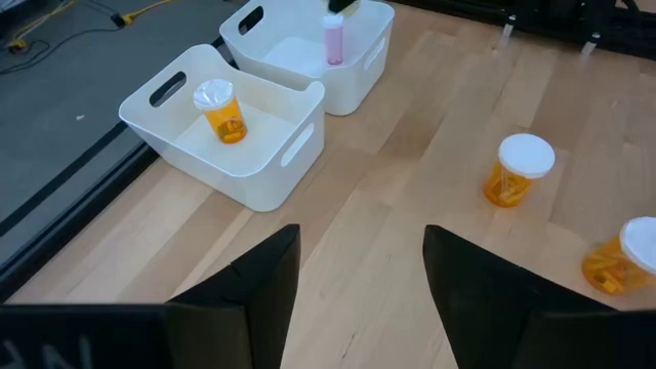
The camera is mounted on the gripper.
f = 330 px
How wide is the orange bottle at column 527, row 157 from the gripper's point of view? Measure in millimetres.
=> ~40 mm
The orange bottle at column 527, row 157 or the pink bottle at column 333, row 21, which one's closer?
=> The orange bottle
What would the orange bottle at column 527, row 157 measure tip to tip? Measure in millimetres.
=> ~75 mm
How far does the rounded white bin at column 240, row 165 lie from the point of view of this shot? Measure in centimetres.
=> ~39.6 cm
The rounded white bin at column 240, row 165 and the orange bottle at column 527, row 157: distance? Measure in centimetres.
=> ~30.1 cm
